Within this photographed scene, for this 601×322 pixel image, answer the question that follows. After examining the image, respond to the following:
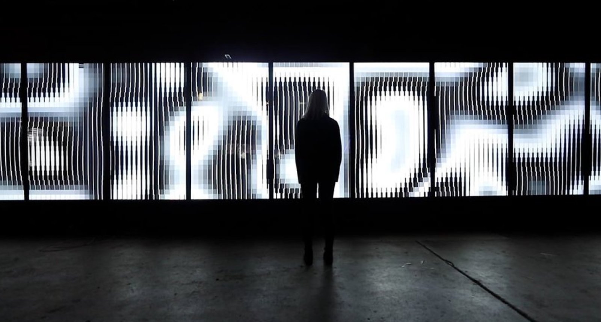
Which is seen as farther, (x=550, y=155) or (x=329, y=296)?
(x=550, y=155)

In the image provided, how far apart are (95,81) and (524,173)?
6948mm

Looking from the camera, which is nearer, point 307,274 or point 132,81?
point 307,274

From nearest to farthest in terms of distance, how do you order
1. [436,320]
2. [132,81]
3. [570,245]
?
1. [436,320]
2. [570,245]
3. [132,81]

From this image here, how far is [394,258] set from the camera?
4.15 metres

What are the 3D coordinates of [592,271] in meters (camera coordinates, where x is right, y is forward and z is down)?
(3.02, 3.69, 1.14)

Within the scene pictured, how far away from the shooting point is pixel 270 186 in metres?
5.57

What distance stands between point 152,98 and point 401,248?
4281mm

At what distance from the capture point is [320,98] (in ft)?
12.9

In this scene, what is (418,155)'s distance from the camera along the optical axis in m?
5.66

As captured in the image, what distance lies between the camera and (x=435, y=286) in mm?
3240

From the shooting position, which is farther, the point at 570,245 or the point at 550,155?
the point at 550,155

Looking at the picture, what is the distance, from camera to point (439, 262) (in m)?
3.98

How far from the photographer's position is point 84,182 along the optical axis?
5.56 m

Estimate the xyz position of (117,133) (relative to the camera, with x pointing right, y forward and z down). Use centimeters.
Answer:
(-286, 557, -43)

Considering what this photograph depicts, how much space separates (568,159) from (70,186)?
7.92 meters

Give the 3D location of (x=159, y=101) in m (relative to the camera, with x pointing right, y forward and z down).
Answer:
(-2.20, 5.56, -0.93)

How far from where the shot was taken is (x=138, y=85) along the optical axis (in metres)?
5.58

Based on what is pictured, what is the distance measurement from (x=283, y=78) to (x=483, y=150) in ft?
11.1

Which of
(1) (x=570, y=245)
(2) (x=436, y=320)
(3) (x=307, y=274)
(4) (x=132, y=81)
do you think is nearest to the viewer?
(2) (x=436, y=320)

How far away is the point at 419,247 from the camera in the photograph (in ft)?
15.2

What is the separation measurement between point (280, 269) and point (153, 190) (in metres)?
2.85

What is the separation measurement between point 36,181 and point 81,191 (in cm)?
69
